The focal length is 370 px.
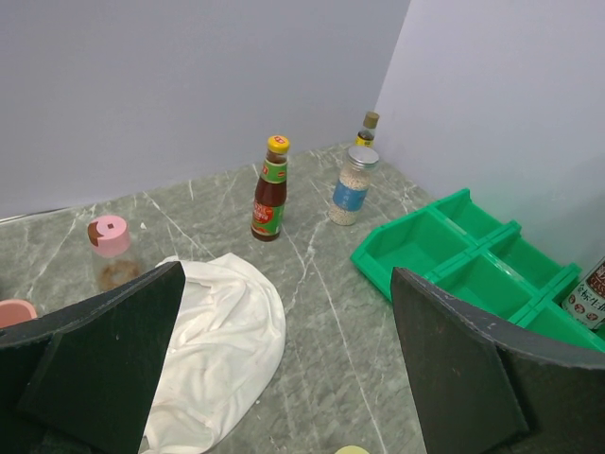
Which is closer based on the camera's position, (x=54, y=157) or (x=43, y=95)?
(x=43, y=95)

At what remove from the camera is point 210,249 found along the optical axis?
62.4cm

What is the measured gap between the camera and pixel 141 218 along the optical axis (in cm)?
64.9

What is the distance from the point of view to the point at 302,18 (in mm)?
670

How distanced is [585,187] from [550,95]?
6.86 inches

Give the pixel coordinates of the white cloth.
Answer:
[218,331]

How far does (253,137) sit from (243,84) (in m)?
0.122

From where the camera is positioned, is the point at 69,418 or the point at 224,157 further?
the point at 224,157

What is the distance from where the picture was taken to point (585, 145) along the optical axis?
0.625 m

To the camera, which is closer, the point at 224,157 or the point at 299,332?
the point at 299,332

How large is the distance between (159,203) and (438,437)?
66.6 centimetres

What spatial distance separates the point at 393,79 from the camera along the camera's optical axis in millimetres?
888

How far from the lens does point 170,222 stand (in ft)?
2.144

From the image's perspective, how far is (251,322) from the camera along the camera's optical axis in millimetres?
525

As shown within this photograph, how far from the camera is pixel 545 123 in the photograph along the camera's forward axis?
661 mm

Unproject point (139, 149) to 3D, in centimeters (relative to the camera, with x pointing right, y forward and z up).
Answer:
(-28.7, 65.2, 14.1)

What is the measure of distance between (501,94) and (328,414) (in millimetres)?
651

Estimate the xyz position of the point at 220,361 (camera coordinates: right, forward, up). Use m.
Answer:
(-0.102, 0.465, -0.167)
